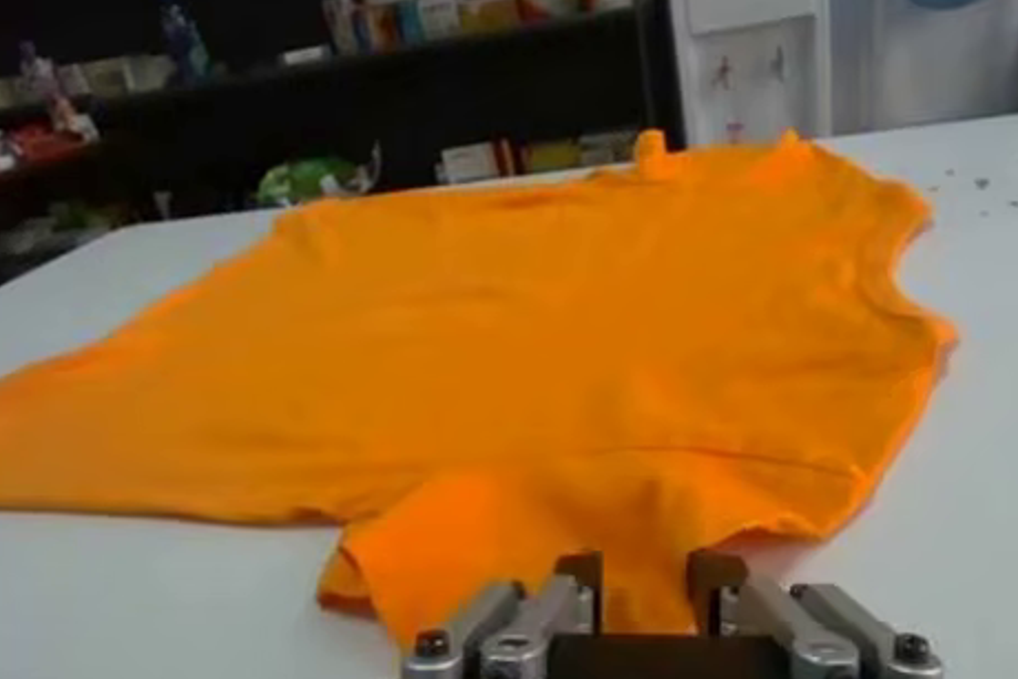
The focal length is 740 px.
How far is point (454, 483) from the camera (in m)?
0.28
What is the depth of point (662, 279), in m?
0.44
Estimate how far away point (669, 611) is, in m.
0.23
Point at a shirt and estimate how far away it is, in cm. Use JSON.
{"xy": [561, 339], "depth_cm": 40.3}
